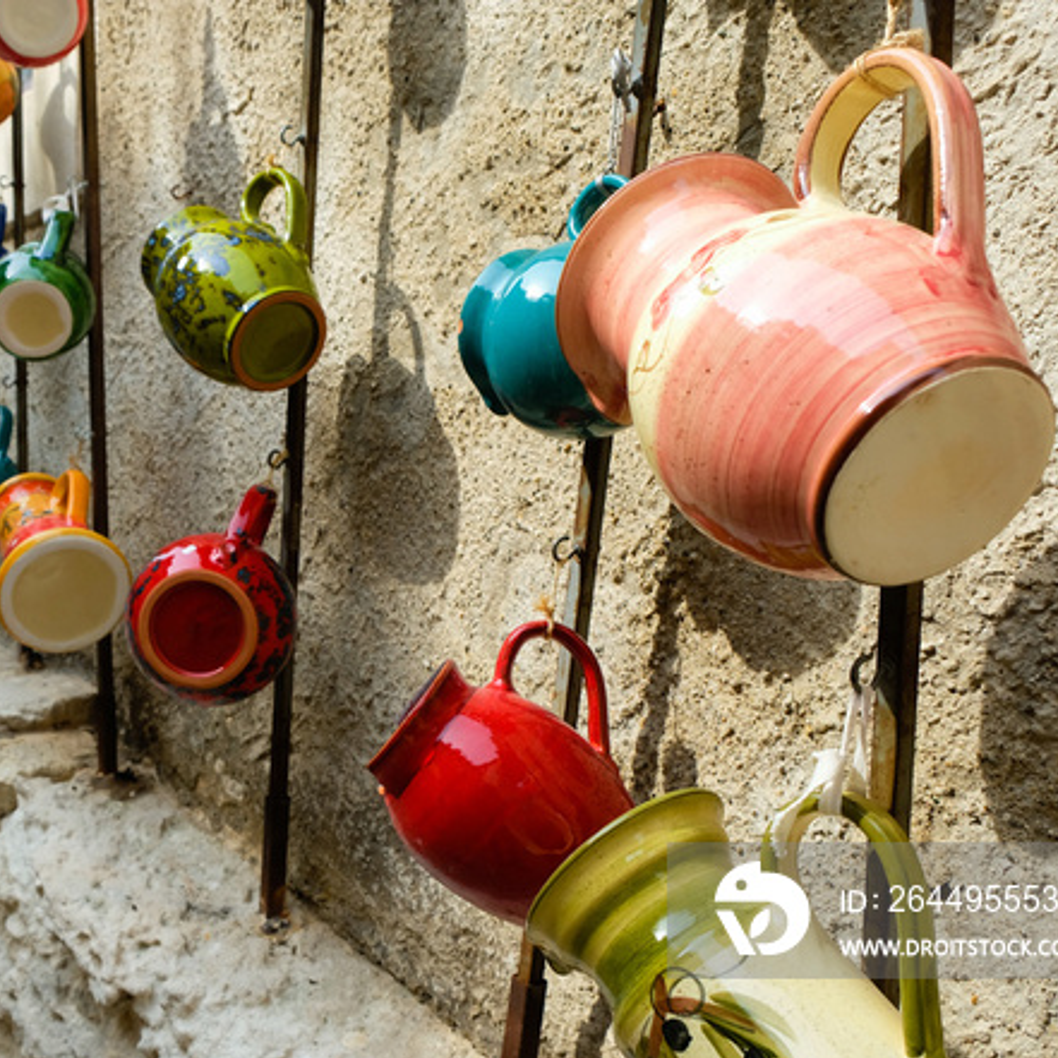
viewer distance to the blue ceramic mug at column 531, row 334	80.2 cm.
range to the orange ceramic mug at column 53, row 564	125.1 cm.
depth difference (the spot at column 334, row 891 farther than the hanging ceramic jug at column 816, row 346)	57.3 cm.
distance the green and yellow ceramic jug at column 238, row 289 to the hanging ceramic jug at column 816, row 346	45.7 cm.
the green and yellow ceramic jug at column 238, row 289 observed depth	99.2 cm.
depth of the red mug with handle at column 500, row 778	80.2 cm.
depth at the spot at column 437, row 260	104.7 cm.
